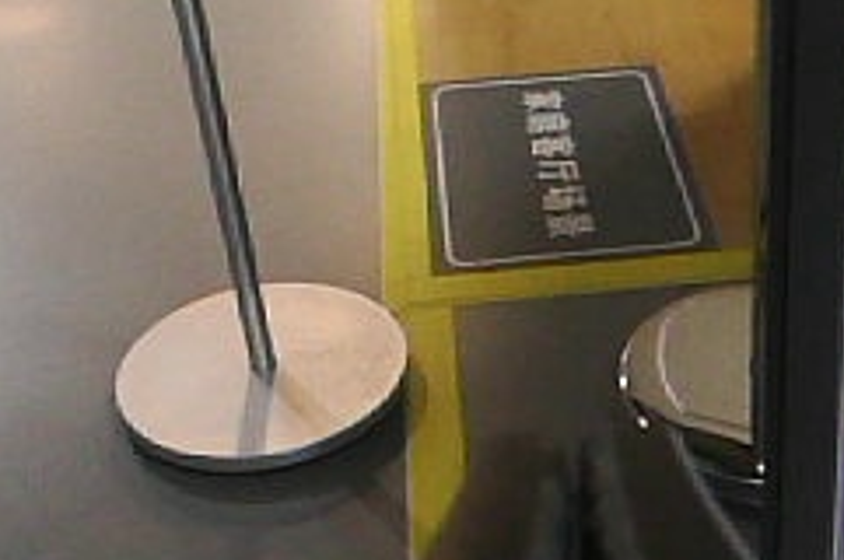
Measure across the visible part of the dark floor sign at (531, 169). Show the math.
Real size ≈ 28.7 cm
Edges: (433, 178), (680, 156)
Size in the image = √((680 - 433)² + (178 - 156)²) = 248 px
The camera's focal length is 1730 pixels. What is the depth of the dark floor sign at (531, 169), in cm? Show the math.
Depth = focal length · real size / size in the image = 1730 · 28.7 / 248 = 200.2 cm
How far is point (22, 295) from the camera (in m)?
1.81
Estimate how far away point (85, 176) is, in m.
2.02
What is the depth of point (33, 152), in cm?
207.6
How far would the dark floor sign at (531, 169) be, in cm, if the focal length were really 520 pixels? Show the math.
Depth = focal length · real size / size in the image = 520 · 28.7 / 248 = 60.2 cm
